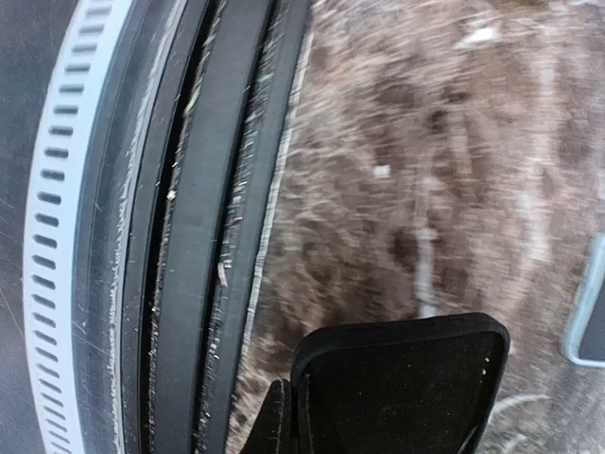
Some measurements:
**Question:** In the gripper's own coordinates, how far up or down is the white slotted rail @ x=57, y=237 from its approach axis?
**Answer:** up 2.7 cm

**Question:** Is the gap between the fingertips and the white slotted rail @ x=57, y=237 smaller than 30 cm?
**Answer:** yes

